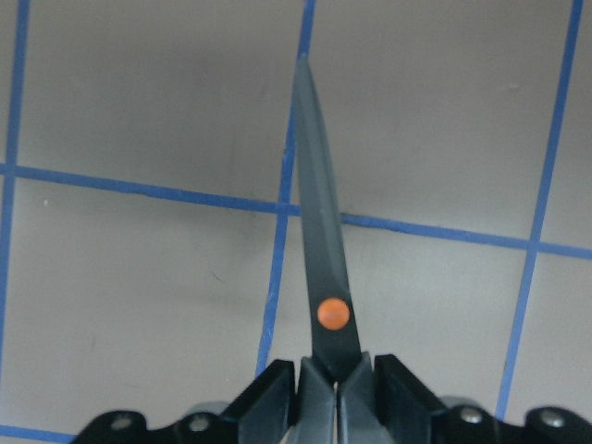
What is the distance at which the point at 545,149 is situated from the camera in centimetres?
39.6

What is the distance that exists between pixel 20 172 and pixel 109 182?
0.251 ft

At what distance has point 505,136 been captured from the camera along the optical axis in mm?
393

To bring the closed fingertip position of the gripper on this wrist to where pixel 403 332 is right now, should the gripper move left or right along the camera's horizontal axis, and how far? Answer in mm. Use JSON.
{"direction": "right", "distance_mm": 86}

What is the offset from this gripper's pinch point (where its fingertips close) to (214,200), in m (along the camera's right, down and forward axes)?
(-0.089, -0.077, 0.223)

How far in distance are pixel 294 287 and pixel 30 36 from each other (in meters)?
0.316

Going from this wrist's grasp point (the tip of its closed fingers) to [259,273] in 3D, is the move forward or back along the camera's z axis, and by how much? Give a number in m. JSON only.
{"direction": "forward", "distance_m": 0.231}

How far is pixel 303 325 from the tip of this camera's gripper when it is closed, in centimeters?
24.1

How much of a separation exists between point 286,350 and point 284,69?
255 mm

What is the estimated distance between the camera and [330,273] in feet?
0.514

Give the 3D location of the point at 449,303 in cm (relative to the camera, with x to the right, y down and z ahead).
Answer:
(14.1, 7.8, 40.4)

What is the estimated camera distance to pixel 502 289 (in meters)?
0.406

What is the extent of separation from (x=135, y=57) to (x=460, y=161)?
303mm

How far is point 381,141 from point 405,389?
0.963 feet

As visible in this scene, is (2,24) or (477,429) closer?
(477,429)

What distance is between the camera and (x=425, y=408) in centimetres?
11.2

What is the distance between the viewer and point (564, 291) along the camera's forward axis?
1.342 ft

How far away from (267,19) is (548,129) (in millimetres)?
274

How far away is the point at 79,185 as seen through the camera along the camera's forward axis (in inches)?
14.81

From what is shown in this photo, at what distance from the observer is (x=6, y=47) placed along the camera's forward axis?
36.3cm

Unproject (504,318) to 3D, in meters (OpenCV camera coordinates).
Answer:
(0.195, 0.093, 0.408)

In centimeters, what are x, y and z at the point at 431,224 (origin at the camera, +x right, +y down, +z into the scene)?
(12.2, 0.3, 39.7)

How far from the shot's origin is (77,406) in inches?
15.49

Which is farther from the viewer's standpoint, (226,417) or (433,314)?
(433,314)
